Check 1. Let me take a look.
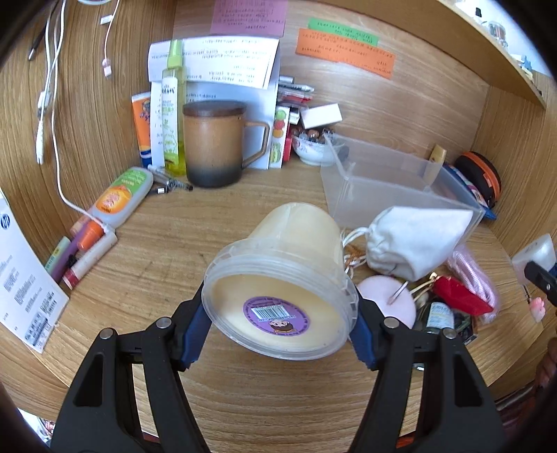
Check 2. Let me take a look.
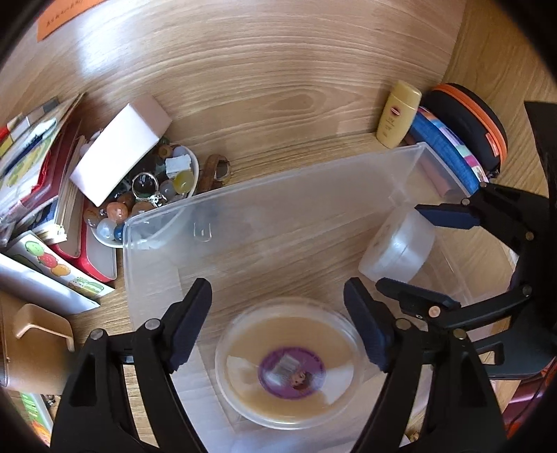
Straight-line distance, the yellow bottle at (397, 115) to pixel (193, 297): 30.2 cm.
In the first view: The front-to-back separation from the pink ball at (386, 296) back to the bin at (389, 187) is 7.2 cm.
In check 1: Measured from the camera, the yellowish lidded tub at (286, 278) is 7.0 cm away.
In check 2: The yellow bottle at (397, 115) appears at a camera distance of 22.7 cm.
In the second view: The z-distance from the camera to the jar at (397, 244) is 12.4 cm.
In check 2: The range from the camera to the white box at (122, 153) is 10.3 cm.
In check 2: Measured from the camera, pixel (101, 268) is 12.7 cm away.
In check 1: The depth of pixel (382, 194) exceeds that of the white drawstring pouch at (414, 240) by 7.6 cm.
